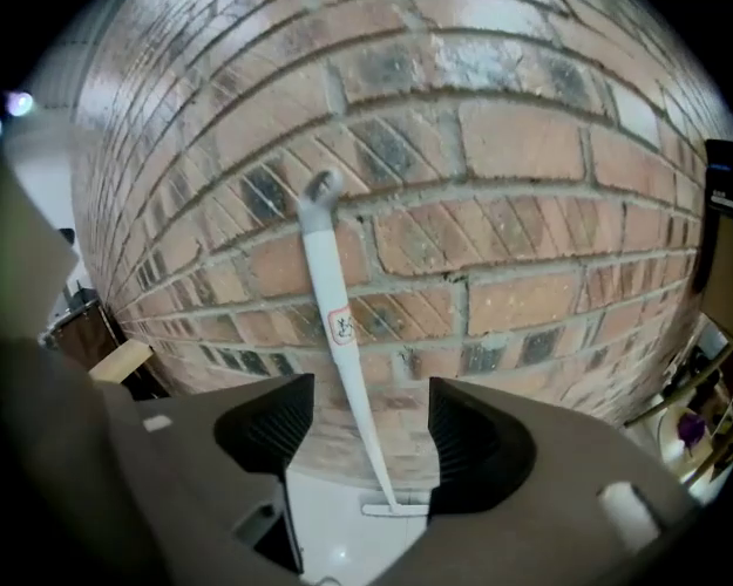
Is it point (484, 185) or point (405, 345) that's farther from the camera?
Point (405, 345).
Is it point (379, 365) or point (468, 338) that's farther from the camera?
Point (379, 365).
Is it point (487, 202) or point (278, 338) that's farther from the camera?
Point (278, 338).
